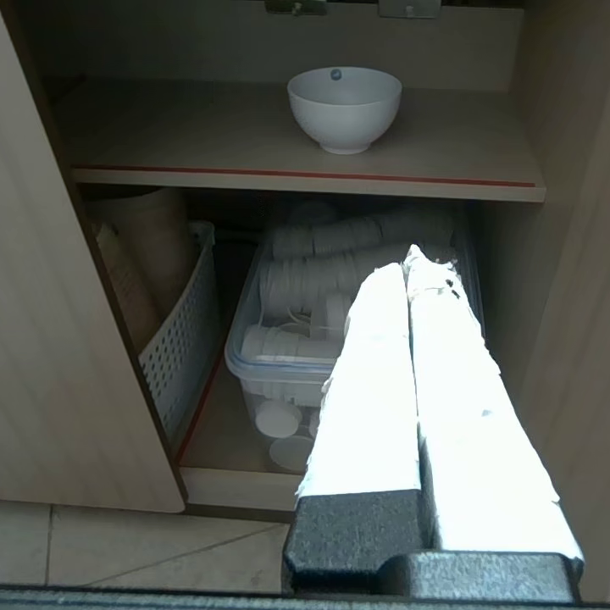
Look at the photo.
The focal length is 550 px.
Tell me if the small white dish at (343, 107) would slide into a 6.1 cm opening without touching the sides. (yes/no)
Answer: No
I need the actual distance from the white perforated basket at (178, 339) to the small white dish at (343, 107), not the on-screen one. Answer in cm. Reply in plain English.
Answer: roughly 41.1 cm
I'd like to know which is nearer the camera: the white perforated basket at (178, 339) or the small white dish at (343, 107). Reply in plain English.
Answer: The small white dish, I think.
